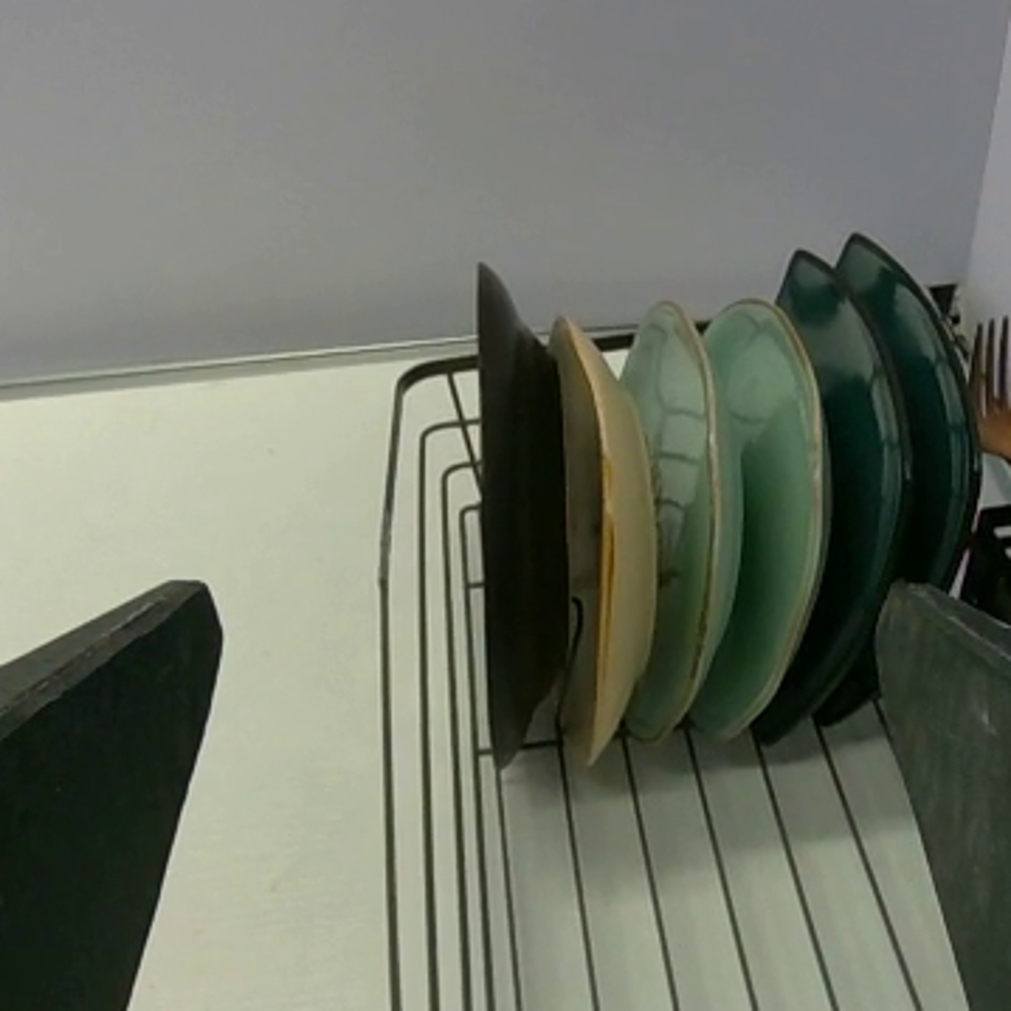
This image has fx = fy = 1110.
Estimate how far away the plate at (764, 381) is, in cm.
46.5
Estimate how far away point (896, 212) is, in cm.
77.8
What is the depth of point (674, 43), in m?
0.696
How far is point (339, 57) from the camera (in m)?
0.696
